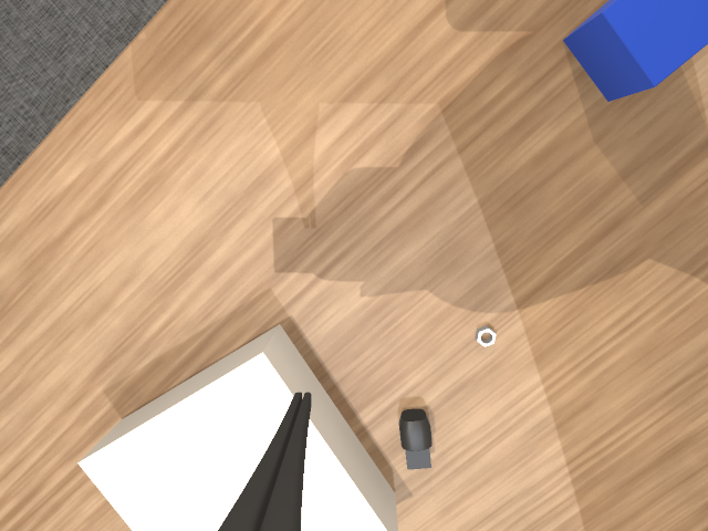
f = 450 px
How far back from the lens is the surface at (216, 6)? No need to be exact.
~22 centimetres.
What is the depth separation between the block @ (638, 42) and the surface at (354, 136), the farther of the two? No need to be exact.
~5 centimetres.
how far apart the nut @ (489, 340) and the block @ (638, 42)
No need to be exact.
~15 centimetres.
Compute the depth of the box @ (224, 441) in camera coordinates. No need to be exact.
~22 centimetres.
